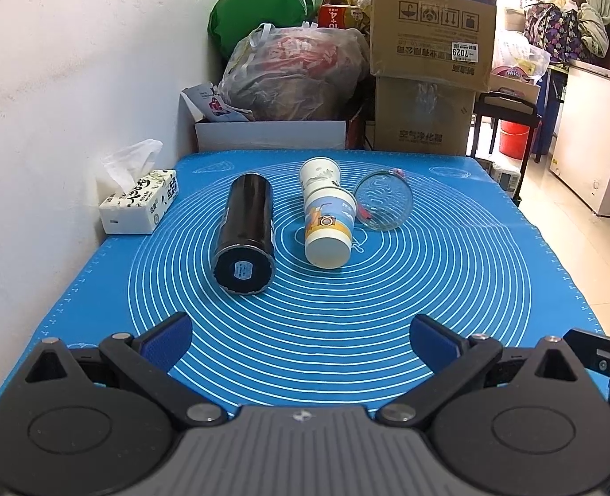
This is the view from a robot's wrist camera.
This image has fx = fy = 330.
distance camera the point at x=505, y=11
Measure in cm. Number only.
=> 177.7
Which is closer to the camera if you compare the point at x=80, y=286 and the point at x=254, y=43?
=> point at x=80, y=286
What's the range from the camera to the point at x=483, y=186, in cm? Number only.
=> 57.8
How far from the camera would you say the point at x=272, y=309 is, in cm? Number only.
=> 34.6
What's the camera's distance to the point at x=94, y=253, in cm? Number only.
=> 44.7
Given 3 cm, is the point at x=422, y=390 nearer the camera than that?
=> No.
